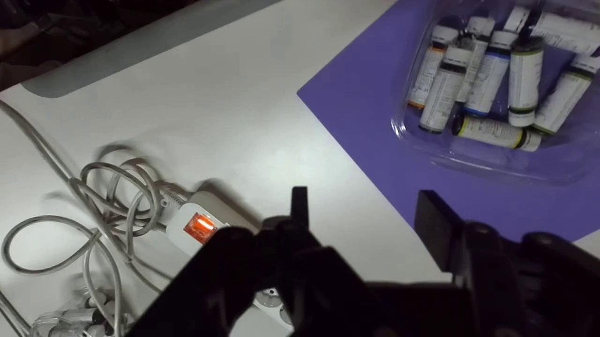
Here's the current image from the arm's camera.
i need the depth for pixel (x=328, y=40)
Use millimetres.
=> 356 millimetres
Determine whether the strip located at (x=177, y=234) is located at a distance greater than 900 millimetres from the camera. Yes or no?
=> no
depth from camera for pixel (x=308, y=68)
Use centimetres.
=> 37.0 centimetres
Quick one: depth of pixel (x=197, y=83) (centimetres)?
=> 39.9 centimetres
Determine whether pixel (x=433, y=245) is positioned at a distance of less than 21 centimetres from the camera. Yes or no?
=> yes
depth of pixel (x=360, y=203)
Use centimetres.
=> 41.9 centimetres
